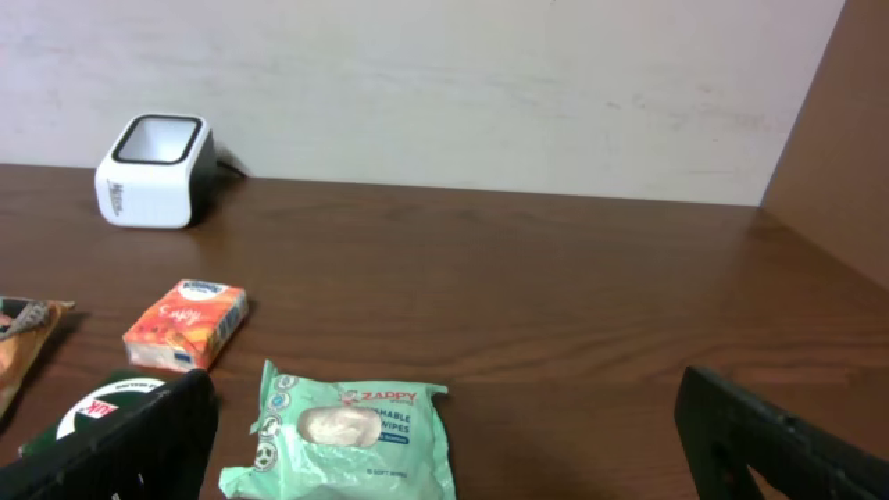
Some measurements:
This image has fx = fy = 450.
On which side, left or right, of the fingers is the pale green wipes pack seen at <353, 439>?
a: left
b: right
a

How far ahead of your fingertips is the pale green wipes pack seen at <353, 439>, counting only the way the gripper faces?
a: 10 cm
b: 5 cm
c: 2 cm
a

